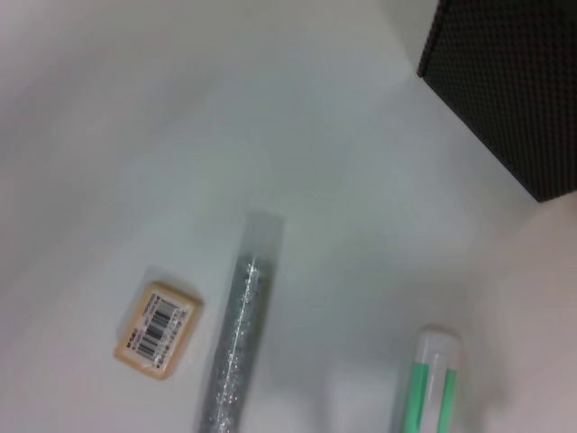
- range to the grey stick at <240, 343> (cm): 20.9
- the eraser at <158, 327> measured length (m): 0.034
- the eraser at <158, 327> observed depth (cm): 21.3
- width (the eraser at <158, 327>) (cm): 2.4
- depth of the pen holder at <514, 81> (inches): 6.4
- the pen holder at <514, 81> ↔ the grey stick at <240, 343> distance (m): 0.131
